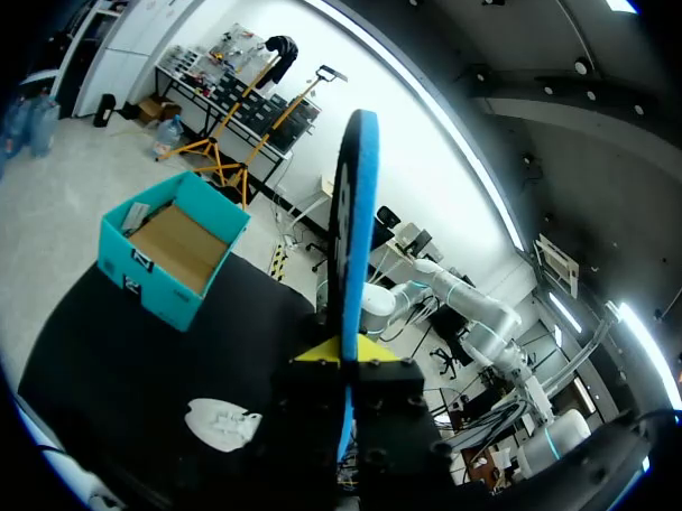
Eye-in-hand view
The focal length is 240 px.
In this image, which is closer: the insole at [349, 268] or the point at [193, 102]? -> the insole at [349, 268]
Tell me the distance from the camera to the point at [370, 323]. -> 0.58 m
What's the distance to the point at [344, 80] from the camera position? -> 1.94 m
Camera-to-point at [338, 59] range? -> 2.39 m
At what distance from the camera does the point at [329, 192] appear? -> 2.78 m
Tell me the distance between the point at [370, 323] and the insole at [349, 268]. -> 0.53 m
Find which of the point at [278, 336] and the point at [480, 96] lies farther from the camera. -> the point at [480, 96]
